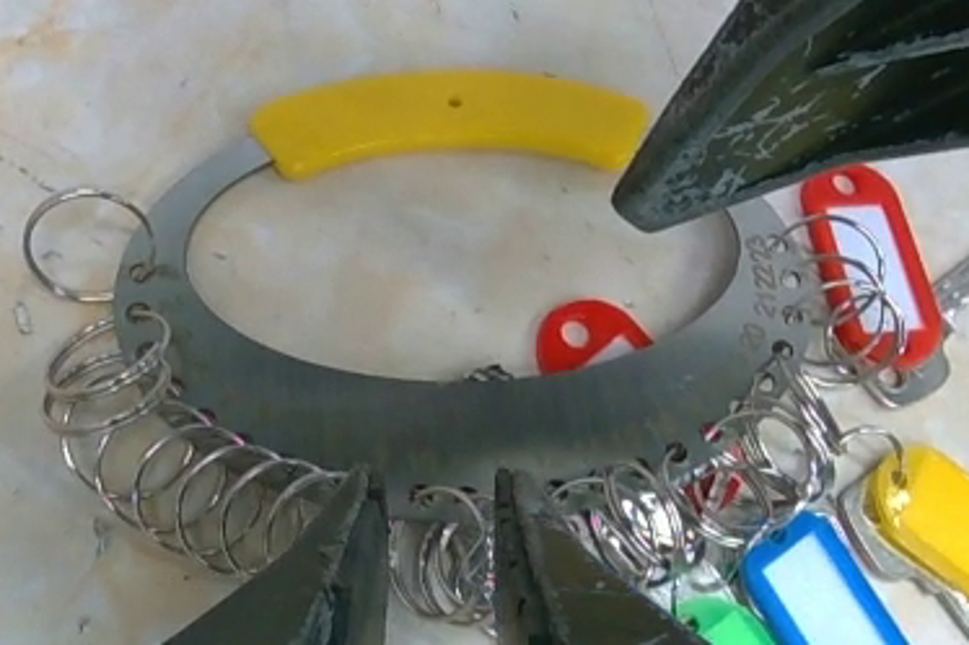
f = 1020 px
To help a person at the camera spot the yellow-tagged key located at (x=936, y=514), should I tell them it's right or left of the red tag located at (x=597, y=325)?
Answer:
Right
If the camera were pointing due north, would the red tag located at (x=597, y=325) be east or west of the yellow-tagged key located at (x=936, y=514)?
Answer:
West
